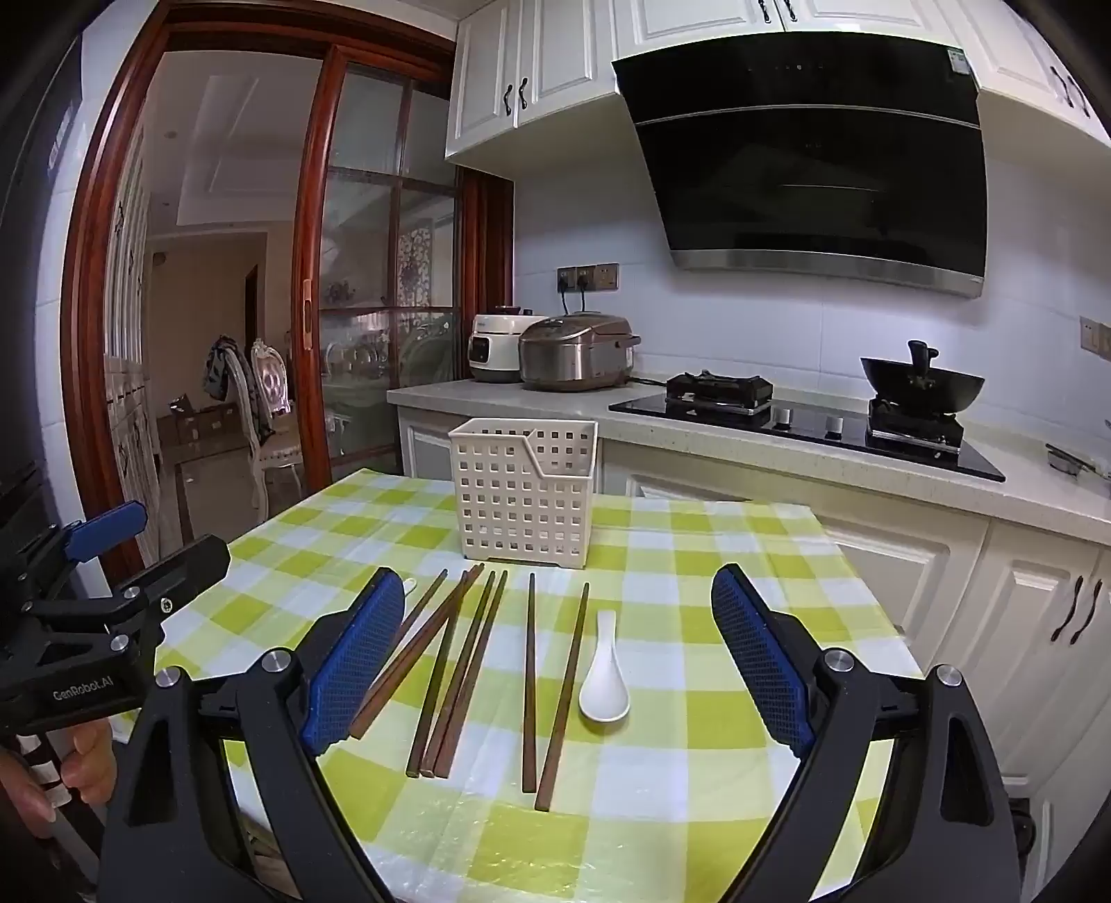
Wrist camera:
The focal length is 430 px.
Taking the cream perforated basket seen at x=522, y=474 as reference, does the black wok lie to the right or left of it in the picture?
right
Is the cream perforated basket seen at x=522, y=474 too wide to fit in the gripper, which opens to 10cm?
yes
